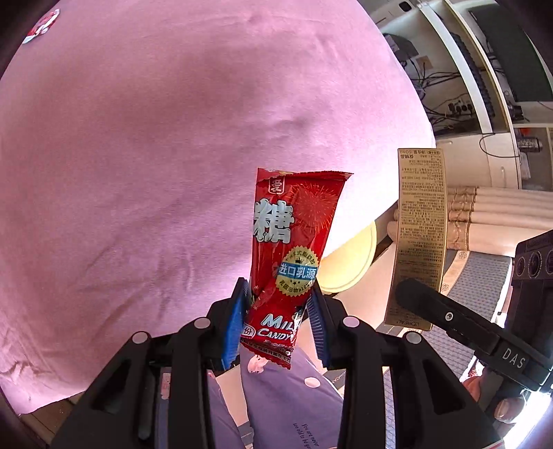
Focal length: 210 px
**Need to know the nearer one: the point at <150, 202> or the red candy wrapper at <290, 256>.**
The red candy wrapper at <290, 256>.

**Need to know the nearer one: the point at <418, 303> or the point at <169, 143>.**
The point at <418, 303>.

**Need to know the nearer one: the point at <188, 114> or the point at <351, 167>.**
The point at <188, 114>.

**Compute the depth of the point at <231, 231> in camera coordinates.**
Approx. 0.188m.

